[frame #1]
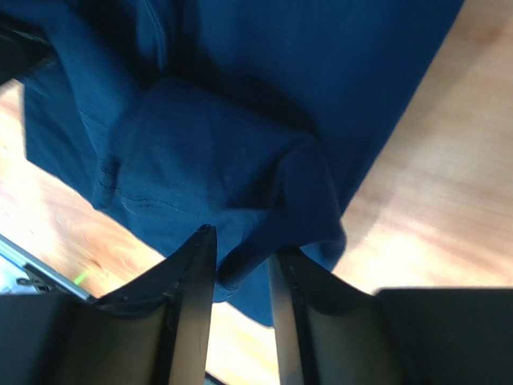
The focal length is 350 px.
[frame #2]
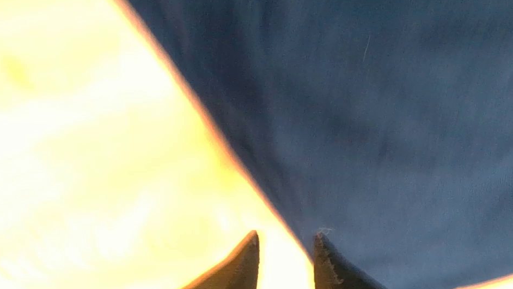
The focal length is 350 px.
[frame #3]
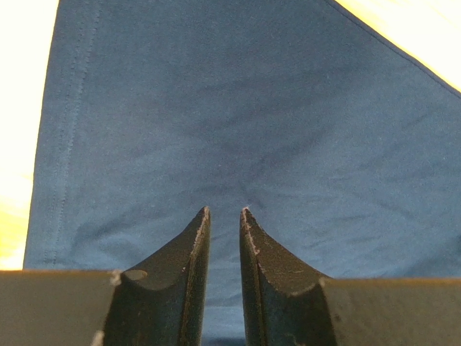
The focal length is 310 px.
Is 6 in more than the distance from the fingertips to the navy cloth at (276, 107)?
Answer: Yes
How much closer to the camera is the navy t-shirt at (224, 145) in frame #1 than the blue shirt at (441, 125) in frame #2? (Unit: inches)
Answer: 1 in
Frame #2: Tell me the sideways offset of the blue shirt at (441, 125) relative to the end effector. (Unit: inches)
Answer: 3 in right
